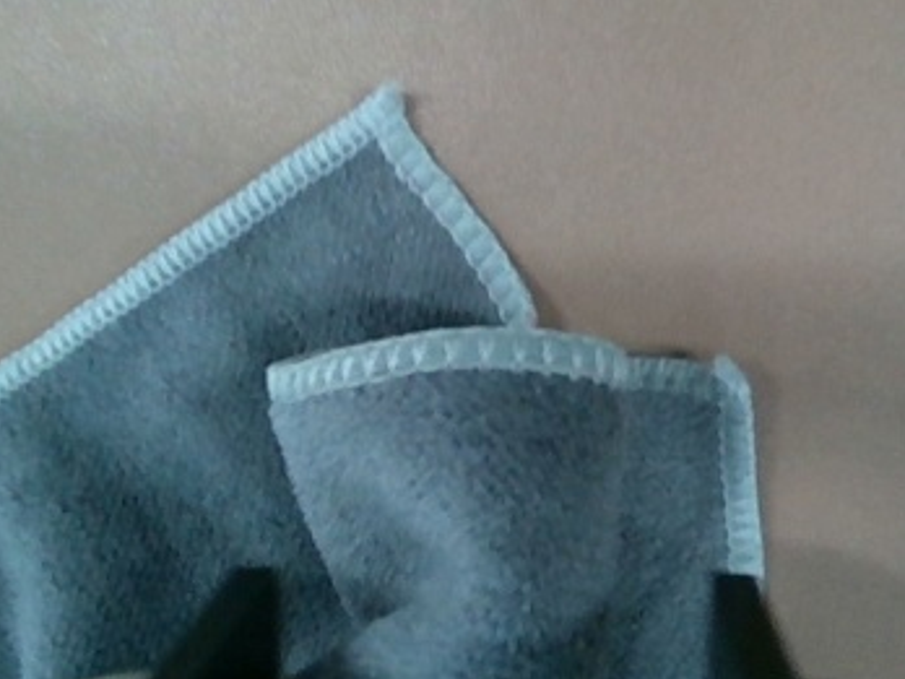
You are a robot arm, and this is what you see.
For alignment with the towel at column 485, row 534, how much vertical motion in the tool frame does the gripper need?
Up 2.7cm.
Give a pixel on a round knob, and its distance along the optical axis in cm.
I can't find the round knob in this picture.
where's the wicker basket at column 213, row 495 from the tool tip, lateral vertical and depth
I can't see the wicker basket here.
